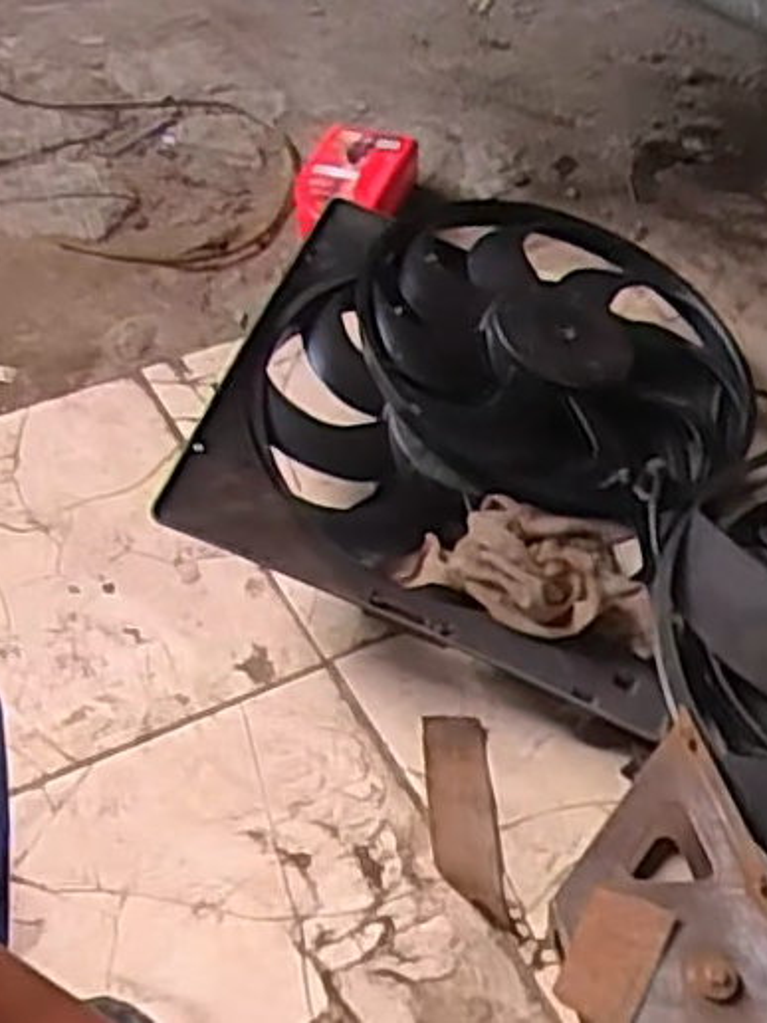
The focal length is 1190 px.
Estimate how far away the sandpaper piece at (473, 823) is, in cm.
88.1
